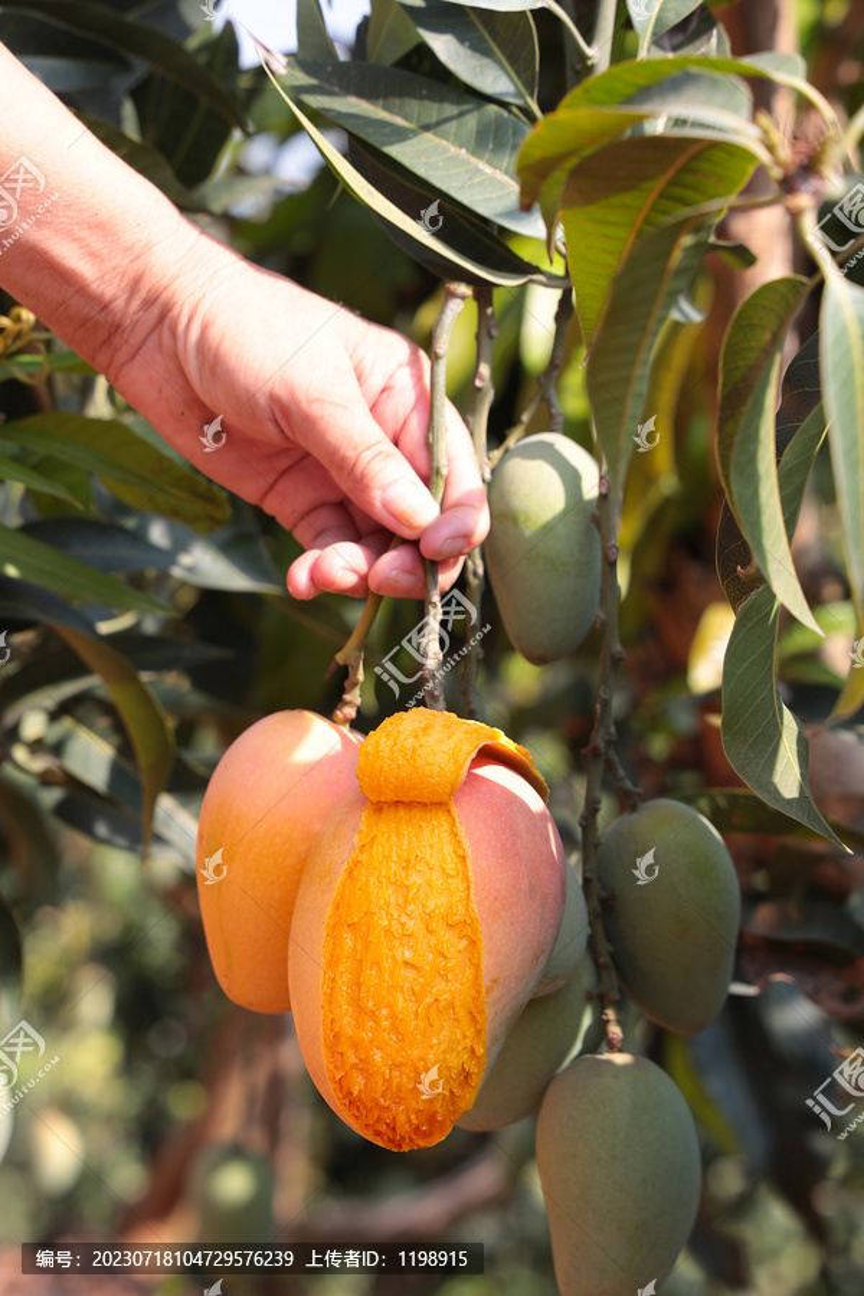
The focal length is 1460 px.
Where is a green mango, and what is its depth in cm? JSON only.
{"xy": [546, 545], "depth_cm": 51.1}
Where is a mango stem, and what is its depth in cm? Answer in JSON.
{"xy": [605, 758], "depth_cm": 52.4}
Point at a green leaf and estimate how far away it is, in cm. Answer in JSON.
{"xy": [758, 432], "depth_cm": 38.9}
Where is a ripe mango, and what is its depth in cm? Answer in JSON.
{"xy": [422, 925], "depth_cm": 42.2}
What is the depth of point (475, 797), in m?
0.445
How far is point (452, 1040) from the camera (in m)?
0.420
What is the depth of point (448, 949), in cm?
42.2
